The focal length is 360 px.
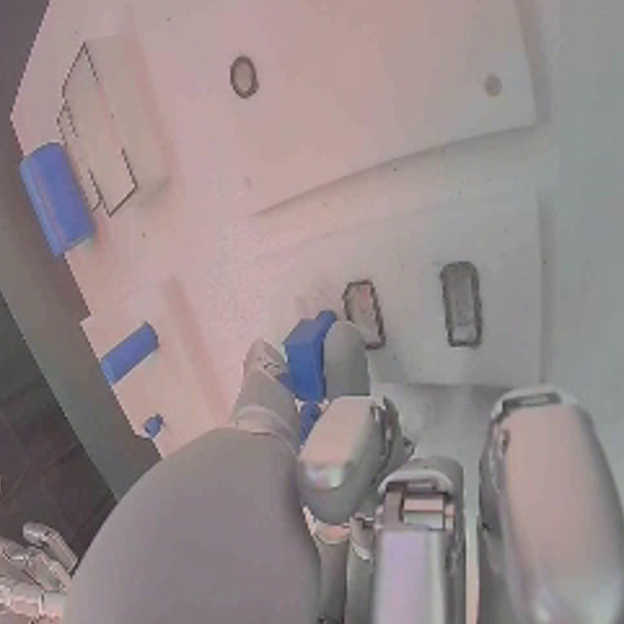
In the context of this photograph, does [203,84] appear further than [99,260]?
No

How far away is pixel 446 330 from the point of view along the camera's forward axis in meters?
0.120

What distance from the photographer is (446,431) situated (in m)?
0.142

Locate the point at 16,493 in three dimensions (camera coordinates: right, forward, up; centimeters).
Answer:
(-90.3, 76.8, -38.4)

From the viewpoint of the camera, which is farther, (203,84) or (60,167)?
(60,167)

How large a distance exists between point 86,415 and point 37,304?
15.5 cm

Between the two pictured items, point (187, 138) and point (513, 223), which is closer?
point (513, 223)

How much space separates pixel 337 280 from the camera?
13.8 cm

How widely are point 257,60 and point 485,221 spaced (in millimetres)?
89

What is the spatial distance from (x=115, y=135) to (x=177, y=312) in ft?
0.285

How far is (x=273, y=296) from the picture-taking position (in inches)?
6.42

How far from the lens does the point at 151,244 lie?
0.203 m

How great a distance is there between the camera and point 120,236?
0.718ft

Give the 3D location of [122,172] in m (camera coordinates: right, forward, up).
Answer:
(-0.092, 0.162, 0.061)

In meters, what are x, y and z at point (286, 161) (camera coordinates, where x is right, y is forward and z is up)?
(-0.009, 0.131, 0.045)

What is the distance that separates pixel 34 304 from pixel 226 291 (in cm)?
39.5

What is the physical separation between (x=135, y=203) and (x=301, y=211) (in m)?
0.116

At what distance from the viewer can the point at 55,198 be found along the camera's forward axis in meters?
0.204

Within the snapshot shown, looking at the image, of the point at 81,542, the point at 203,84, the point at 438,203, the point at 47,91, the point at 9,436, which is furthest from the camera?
the point at 81,542

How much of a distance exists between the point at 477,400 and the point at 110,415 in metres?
0.421

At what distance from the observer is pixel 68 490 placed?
3.107 feet

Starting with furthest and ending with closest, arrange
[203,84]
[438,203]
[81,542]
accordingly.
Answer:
[81,542], [203,84], [438,203]

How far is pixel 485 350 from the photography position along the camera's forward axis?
0.114 meters
